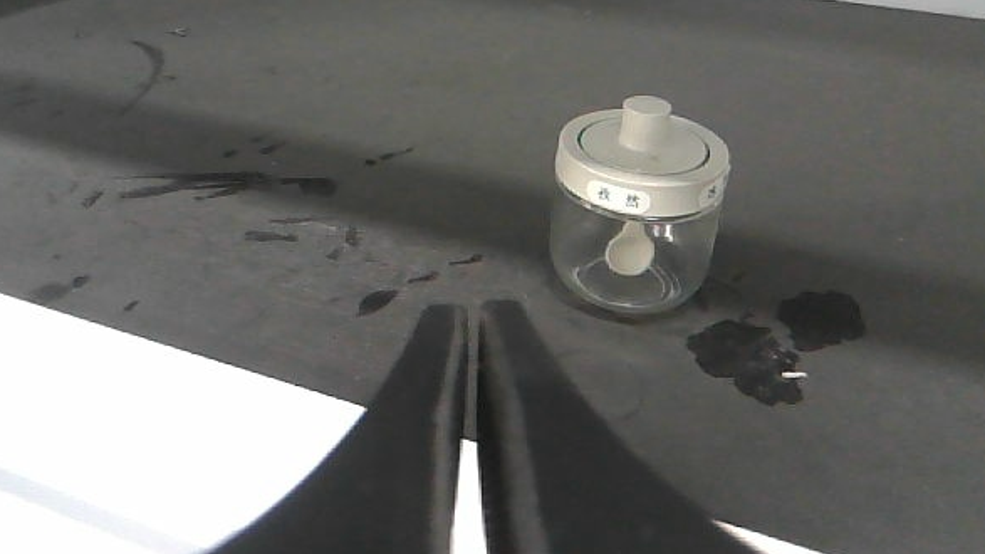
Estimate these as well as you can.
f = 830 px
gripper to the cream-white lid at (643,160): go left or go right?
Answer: The cream-white lid at (643,160)? right.
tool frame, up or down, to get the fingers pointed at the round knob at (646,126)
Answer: In gripper coordinates, the vertical direction toward the round knob at (646,126) is down.
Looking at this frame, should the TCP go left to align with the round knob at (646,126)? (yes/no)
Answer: no
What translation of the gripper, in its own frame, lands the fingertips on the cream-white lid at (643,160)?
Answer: Shift 7.9 centimetres right, 6.6 centimetres down and 25.2 centimetres forward.
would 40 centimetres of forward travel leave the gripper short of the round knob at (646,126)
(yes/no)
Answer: no
